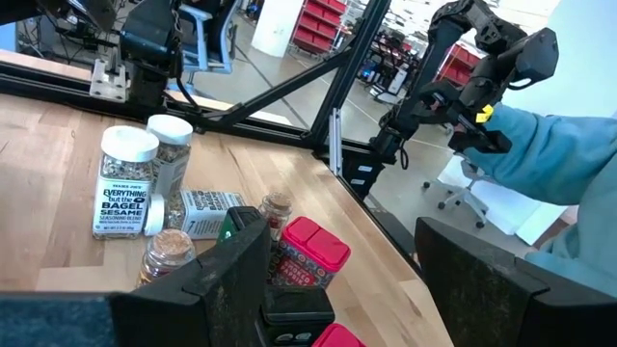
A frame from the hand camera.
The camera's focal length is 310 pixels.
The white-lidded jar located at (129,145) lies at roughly 10.7in from the camera.
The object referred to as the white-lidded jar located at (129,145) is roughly 4.4in long.
